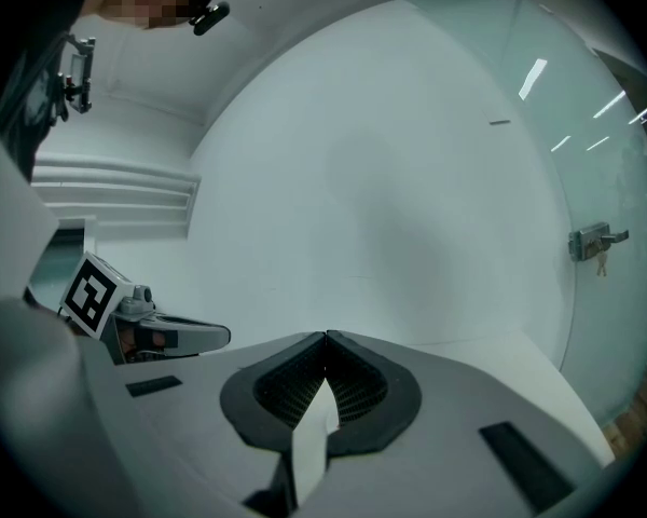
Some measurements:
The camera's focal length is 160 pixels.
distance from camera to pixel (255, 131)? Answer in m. I'd say 0.746 m.
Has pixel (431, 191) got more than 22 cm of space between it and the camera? Yes.
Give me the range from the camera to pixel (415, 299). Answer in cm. I'd say 44.5 cm.
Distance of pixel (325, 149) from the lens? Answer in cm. 54.8 cm, roughly.
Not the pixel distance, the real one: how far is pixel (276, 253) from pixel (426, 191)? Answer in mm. ~619 mm
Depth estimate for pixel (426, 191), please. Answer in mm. Maybe 401 mm.
